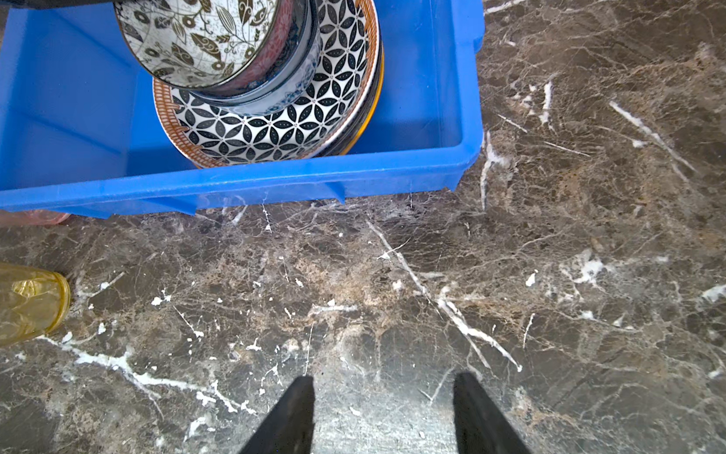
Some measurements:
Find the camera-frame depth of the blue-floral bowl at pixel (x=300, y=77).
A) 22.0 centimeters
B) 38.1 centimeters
A)

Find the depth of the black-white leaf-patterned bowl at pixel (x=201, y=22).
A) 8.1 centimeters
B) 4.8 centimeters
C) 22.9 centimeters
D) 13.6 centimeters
C)

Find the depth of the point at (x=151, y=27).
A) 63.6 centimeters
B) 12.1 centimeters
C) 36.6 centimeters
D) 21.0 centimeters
D)

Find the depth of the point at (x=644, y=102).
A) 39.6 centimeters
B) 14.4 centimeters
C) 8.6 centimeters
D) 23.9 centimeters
D)

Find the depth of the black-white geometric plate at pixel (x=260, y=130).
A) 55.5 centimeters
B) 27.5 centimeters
B)

